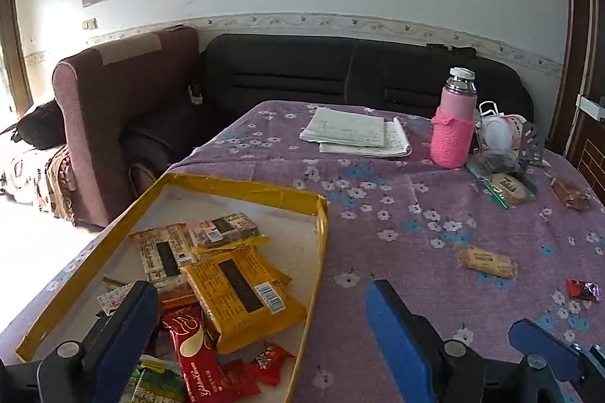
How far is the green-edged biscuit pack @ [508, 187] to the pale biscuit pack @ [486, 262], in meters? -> 0.219 meters
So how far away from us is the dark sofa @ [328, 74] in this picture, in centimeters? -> 149.9 centimeters
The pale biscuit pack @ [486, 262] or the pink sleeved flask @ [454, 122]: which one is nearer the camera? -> the pale biscuit pack
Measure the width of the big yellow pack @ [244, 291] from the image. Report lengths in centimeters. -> 7.2 centimeters
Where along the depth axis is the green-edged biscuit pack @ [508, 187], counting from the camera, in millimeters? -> 435 millimeters
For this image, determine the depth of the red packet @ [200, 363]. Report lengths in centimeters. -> 20.9 centimeters
